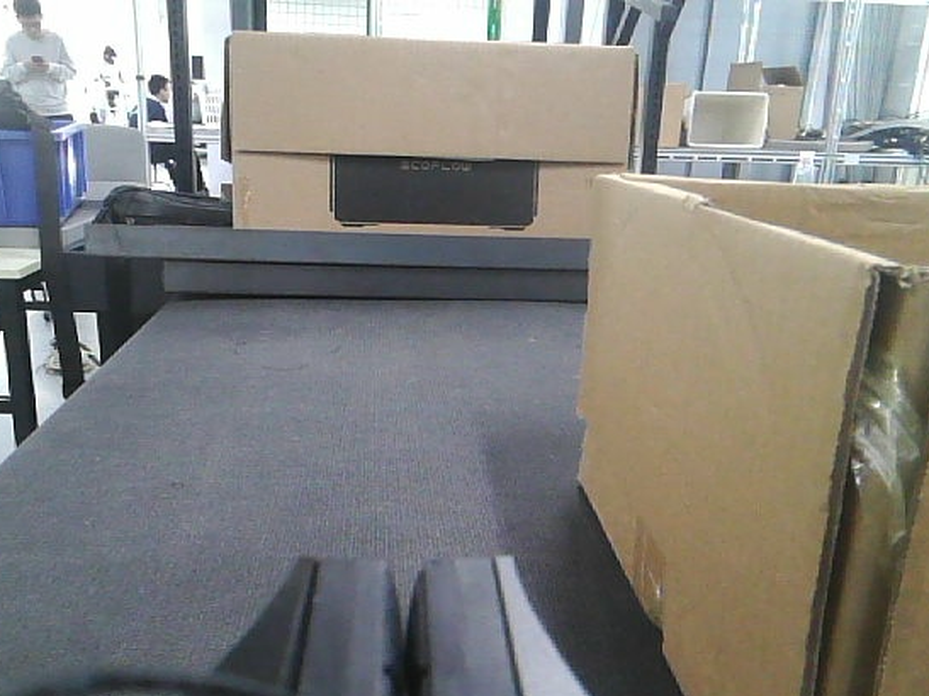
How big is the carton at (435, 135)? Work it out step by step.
Actual size: about 48.8 cm
Opposite edges: (231, 129), (629, 141)
Size in pixels = sqrt((629 - 231)^2 + (141 - 129)^2) = 398 px
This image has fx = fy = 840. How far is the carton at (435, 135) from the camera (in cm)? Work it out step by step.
Depth = focal length * actual size / size in pixels = 840 * 48.8 / 398 = 103.0 cm
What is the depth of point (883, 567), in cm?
21.6
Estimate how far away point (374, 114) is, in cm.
100.6
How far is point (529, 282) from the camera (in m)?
1.05
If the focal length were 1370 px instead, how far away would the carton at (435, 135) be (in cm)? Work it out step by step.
Depth = focal length * actual size / size in pixels = 1370 * 48.8 / 398 = 168.0 cm
